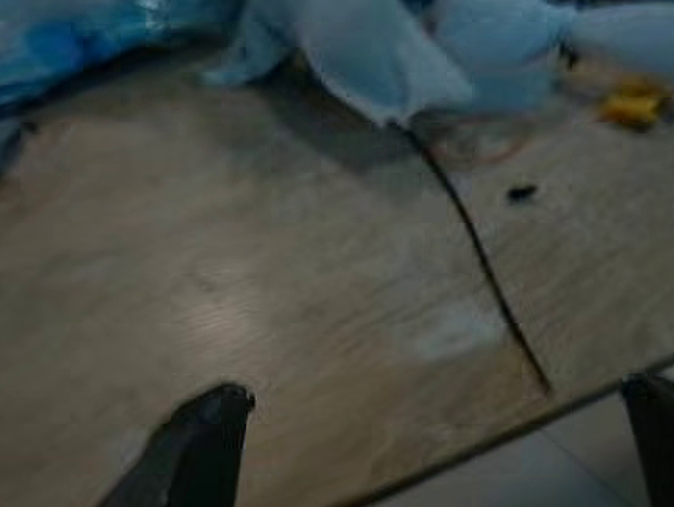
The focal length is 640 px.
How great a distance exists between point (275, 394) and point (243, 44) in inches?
7.74

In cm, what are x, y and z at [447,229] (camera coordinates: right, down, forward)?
(4.1, -0.8, 23.8)

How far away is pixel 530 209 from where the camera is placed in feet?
0.795

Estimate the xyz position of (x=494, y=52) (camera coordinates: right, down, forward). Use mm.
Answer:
(71, -90, 292)

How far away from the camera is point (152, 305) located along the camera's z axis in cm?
22.0

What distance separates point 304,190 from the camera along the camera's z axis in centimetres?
26.1

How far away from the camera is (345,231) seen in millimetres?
241

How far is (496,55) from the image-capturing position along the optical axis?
0.960 feet

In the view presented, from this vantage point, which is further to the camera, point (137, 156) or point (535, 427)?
point (137, 156)

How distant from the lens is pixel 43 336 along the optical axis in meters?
0.213

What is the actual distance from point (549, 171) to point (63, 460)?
202mm

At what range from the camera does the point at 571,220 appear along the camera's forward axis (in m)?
0.237

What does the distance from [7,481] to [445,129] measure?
8.34 inches

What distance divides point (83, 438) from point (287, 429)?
5.8 centimetres

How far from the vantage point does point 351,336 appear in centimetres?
20.4

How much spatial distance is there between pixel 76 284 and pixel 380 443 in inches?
4.87

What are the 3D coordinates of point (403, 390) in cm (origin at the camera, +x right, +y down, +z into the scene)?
(2.0, 4.1, 18.8)

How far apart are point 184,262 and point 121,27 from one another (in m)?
0.151

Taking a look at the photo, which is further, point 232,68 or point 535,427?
point 232,68

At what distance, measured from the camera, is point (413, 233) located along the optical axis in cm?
23.7

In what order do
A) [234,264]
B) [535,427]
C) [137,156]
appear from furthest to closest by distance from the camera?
[137,156] > [234,264] > [535,427]

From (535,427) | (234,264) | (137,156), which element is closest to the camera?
(535,427)

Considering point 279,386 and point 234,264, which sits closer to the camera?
point 279,386
